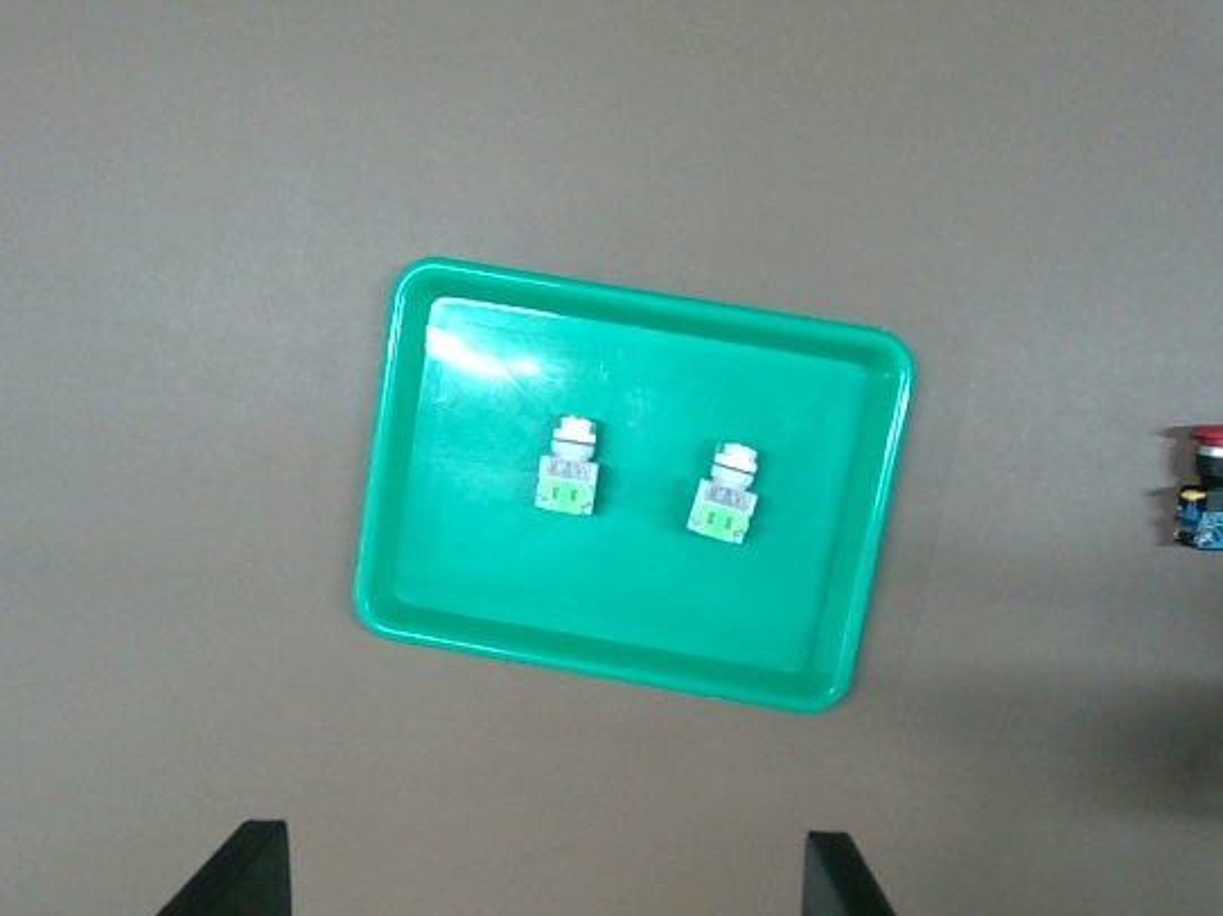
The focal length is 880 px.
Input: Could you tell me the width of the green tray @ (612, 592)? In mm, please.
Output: 336
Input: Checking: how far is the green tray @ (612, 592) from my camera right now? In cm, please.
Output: 60.4
